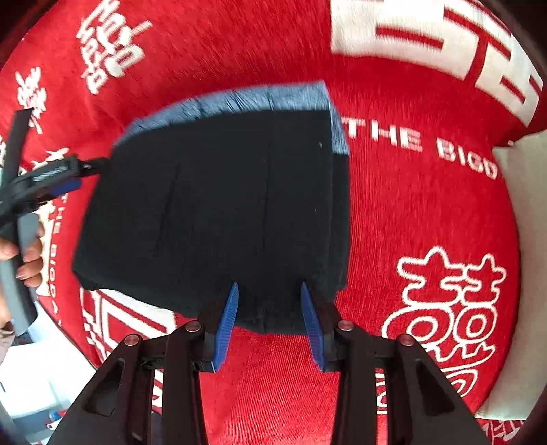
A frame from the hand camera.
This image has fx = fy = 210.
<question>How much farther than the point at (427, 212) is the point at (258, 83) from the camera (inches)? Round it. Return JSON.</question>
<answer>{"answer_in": 2}</answer>
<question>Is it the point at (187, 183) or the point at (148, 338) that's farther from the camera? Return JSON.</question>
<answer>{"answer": "point at (148, 338)"}</answer>
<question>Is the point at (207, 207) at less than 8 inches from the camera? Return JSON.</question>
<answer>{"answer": true}</answer>
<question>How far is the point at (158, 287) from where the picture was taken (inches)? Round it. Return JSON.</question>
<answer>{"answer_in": 6}</answer>
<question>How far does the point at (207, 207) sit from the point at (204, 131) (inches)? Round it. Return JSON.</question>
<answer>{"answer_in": 3}</answer>
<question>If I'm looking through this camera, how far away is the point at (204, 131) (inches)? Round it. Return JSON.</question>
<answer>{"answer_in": 6}</answer>
